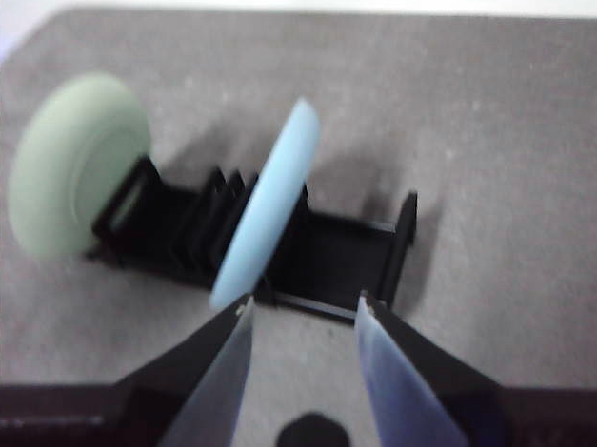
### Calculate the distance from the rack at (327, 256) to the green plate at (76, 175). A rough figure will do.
Measured in 3D, the distance from the rack at (327, 256) to the green plate at (76, 175) is 25 cm.

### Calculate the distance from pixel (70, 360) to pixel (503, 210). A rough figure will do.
Measured in 3D, the distance from pixel (70, 360) to pixel (503, 210) is 47 cm.

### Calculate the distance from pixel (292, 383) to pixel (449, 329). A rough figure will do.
Measured in 3D, the distance from pixel (292, 383) to pixel (449, 329) is 15 cm.

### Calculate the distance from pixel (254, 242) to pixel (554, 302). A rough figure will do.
Measured in 3D, the distance from pixel (254, 242) to pixel (554, 302) is 28 cm.

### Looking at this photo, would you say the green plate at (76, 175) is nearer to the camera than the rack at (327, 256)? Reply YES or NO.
YES.

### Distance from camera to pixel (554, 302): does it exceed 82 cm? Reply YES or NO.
NO.

